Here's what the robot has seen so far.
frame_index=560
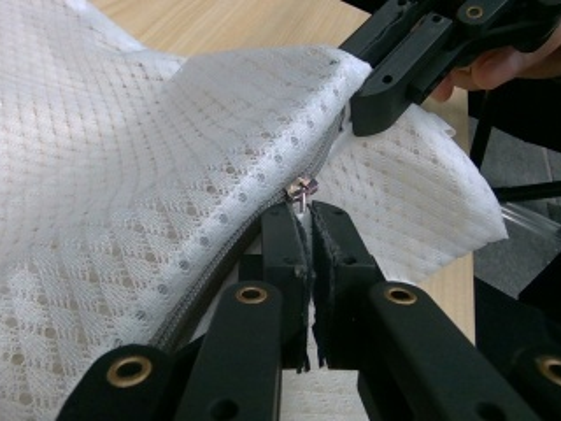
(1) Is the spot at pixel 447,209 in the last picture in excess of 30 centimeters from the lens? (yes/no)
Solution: No.
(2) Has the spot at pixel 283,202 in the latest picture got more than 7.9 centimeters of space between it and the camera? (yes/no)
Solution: Yes.
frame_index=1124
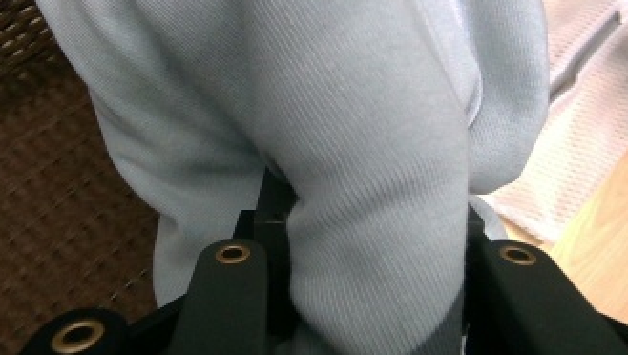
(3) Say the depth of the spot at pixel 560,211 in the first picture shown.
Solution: Roughly 135.5 centimeters.
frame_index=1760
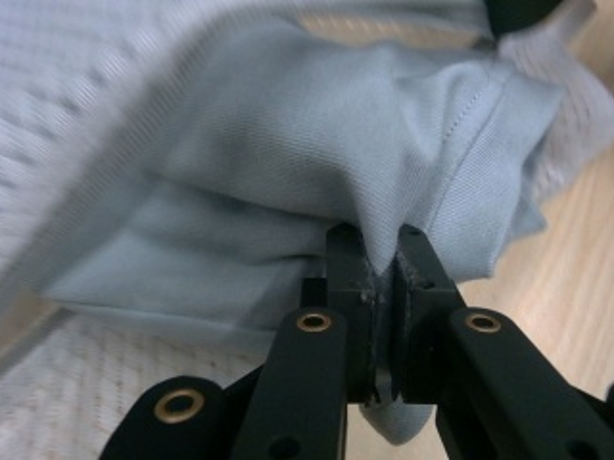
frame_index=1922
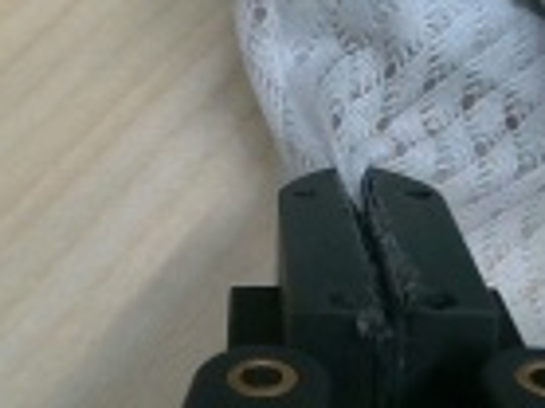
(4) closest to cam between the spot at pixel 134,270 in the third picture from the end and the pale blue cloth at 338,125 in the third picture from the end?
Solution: The pale blue cloth at 338,125 in the third picture from the end.
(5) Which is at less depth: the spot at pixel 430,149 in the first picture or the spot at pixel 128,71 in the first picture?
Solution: The spot at pixel 430,149 in the first picture.
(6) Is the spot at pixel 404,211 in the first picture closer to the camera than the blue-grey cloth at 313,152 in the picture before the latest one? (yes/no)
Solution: No.
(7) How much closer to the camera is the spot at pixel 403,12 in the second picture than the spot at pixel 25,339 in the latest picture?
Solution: 4.2 centimeters.
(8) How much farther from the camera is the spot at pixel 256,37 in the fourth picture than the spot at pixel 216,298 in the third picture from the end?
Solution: 4.5 centimeters.
